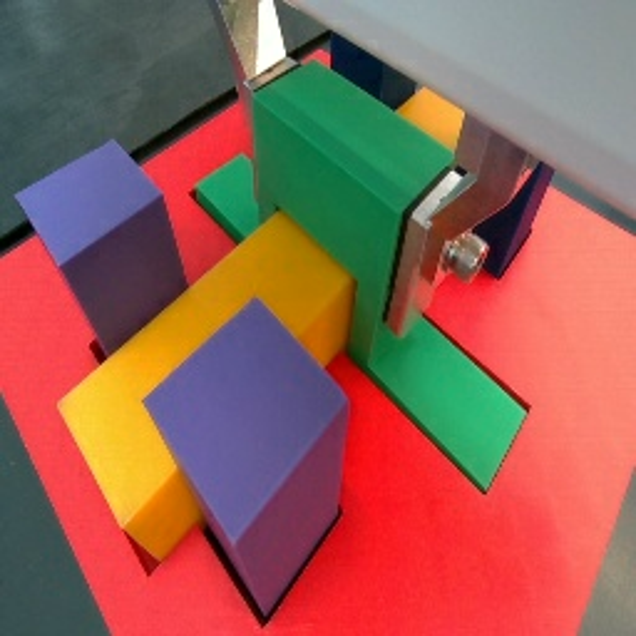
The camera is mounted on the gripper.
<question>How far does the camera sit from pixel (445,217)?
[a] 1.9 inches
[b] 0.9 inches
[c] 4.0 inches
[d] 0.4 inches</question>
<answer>[c] 4.0 inches</answer>
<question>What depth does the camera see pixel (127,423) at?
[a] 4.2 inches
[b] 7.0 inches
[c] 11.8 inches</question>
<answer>[a] 4.2 inches</answer>
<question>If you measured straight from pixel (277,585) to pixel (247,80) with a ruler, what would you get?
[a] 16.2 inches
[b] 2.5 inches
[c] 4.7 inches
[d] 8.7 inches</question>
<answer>[c] 4.7 inches</answer>
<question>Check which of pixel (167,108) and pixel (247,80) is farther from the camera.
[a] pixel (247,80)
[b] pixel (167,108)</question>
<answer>[b] pixel (167,108)</answer>
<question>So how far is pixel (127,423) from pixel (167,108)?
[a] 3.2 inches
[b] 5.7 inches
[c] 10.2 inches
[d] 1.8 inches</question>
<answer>[c] 10.2 inches</answer>
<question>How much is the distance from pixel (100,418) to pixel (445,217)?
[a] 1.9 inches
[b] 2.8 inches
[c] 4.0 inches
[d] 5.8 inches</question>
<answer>[c] 4.0 inches</answer>
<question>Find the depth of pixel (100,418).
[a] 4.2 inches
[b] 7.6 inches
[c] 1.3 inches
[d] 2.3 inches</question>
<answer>[a] 4.2 inches</answer>
